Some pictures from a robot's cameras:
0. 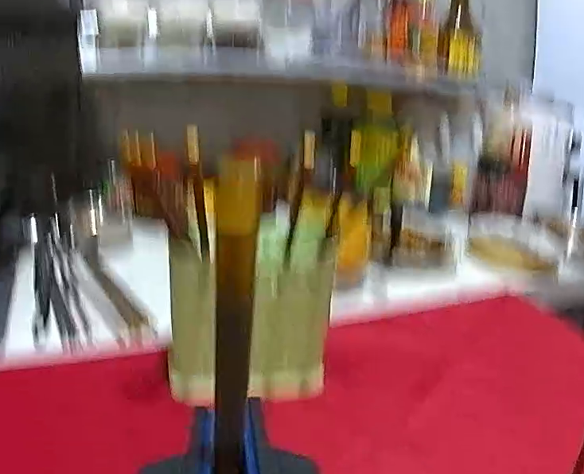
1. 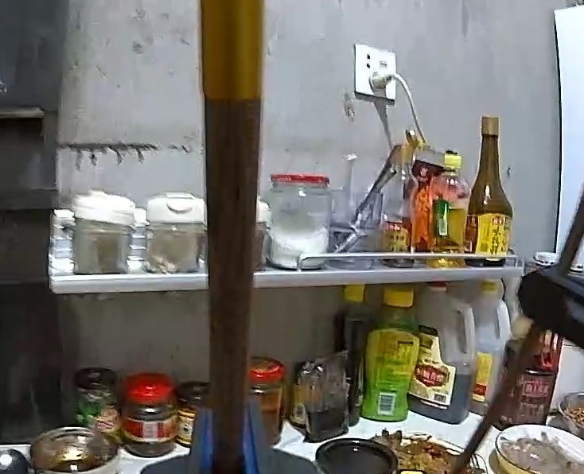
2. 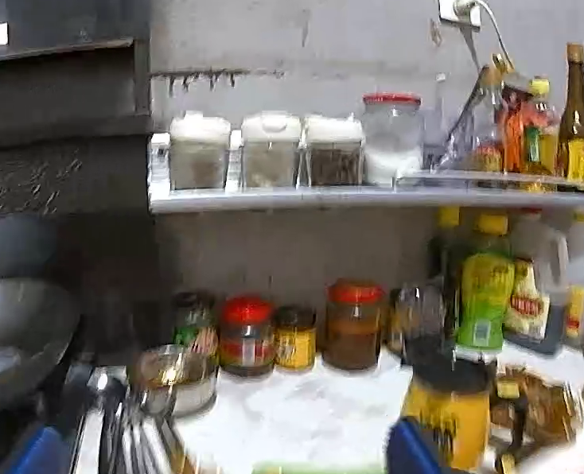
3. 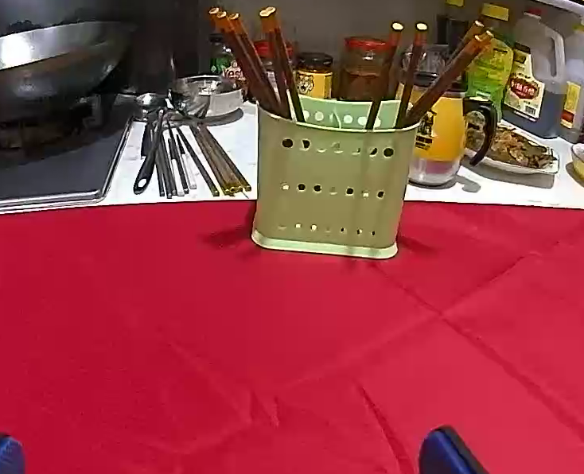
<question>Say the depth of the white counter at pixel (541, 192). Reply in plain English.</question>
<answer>The camera sees the white counter at pixel (541, 192) at a depth of 65.4 cm.</answer>
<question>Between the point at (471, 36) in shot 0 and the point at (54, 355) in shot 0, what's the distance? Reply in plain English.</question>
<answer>distance from the point at (471, 36) in shot 0 to the point at (54, 355) in shot 0 is roughly 91.8 cm</answer>
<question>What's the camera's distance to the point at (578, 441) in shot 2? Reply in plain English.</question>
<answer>Measured from the camera, the point at (578, 441) in shot 2 is 53.4 cm away.</answer>
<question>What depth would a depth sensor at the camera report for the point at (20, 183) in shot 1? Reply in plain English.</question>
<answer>The point at (20, 183) in shot 1 sits 57.8 cm from the camera.</answer>
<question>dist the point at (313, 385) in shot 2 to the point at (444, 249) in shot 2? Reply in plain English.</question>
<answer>The segment joining the point at (313, 385) in shot 2 and the point at (444, 249) in shot 2 has a length of 30.9 cm.</answer>
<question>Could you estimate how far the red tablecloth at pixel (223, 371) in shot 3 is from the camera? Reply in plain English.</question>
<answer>From the lens, the red tablecloth at pixel (223, 371) in shot 3 is about 32.8 cm away.</answer>
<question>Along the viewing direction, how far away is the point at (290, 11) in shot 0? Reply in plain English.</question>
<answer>The depth of the point at (290, 11) in shot 0 is 75.8 cm.</answer>
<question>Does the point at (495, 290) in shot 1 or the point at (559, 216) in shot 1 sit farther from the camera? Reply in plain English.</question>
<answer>Of the point at (495, 290) in shot 1 and the point at (559, 216) in shot 1, the one with the larger depth is the point at (559, 216) in shot 1.</answer>
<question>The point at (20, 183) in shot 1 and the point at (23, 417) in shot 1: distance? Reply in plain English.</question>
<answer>The distance from the point at (20, 183) in shot 1 to the point at (23, 417) in shot 1 is 35.5 cm.</answer>
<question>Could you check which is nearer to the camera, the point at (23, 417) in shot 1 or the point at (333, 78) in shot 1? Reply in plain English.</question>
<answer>Looking at the point at (23, 417) in shot 1 and the point at (333, 78) in shot 1, what sits nearer the lens is the point at (23, 417) in shot 1.</answer>
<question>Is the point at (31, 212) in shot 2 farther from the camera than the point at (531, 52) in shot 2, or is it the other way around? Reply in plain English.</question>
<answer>Given the point at (31, 212) in shot 2 and the point at (531, 52) in shot 2, the farther one from the lens is the point at (531, 52) in shot 2.</answer>
